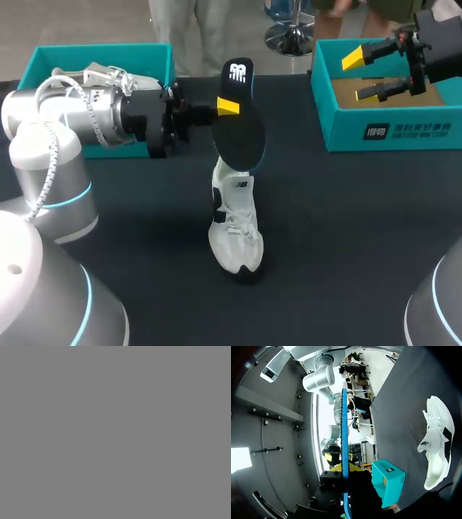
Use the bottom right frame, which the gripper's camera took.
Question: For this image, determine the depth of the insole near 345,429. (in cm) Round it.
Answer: ~8 cm.

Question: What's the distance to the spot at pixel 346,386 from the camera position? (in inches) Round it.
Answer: ~115 in.

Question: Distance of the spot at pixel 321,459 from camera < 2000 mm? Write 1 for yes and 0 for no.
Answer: 0

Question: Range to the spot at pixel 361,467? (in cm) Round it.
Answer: ~263 cm.

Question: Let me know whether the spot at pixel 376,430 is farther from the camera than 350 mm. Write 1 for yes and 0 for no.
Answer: 1

